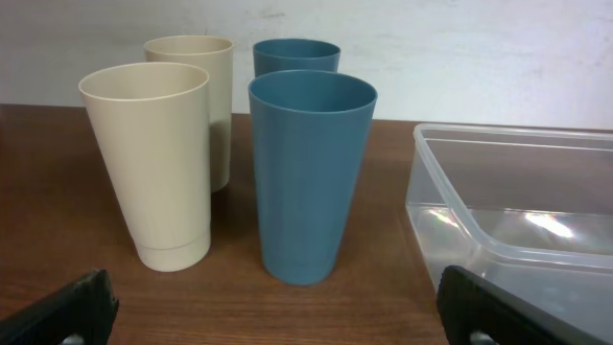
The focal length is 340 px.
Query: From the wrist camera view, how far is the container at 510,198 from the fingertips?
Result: 15.4 inches
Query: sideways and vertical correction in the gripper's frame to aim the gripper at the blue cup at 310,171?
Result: 0.8 inches right / 1.2 inches down
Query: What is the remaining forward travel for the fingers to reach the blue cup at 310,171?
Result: 5.1 inches
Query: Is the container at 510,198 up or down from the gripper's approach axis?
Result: down
